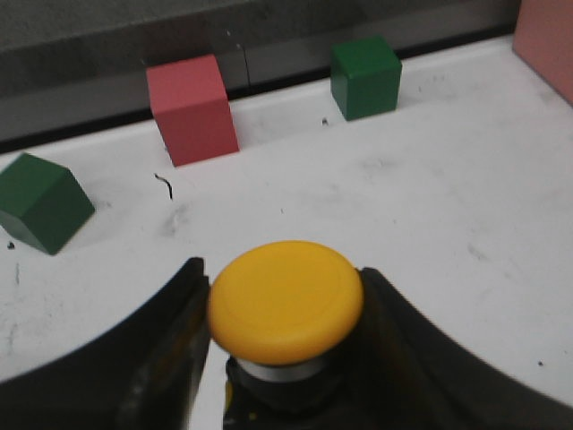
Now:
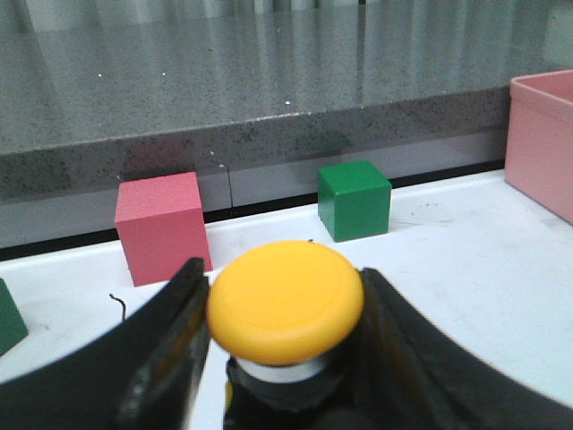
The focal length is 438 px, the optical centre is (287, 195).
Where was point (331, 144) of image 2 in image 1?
[345, 19]
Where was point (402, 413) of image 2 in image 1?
on the gripper
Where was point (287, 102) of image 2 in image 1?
out of view
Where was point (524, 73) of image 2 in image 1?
out of view
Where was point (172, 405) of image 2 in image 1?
on the gripper
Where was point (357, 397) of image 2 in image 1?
on the gripper
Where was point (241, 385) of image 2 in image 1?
on the gripper
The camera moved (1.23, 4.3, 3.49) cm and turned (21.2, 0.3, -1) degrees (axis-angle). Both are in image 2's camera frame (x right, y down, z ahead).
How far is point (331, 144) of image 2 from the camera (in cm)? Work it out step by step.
In image 1: (345, 19)
Lens distortion: small
Corrected for the turn = (345, 19) rotated by (-21.2, -0.3, 1) degrees = (340, 191)
Shift in y = 191 - 144 = 47 px
Pixels from centre = 191 - 195 = -4 px
Depth = (focal length * move down - pixels from centre * move ahead) / shift = (438 * 4.3 - (-4) * 3.49) / 47 = (1883.4 - (-13.96)) / 47 = 1897.36 / 47 = 40.4 cm
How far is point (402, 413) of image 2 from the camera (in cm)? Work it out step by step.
In image 1: it moves with the camera, so can't triangulate
Depth by eye ~ 8.1 cm
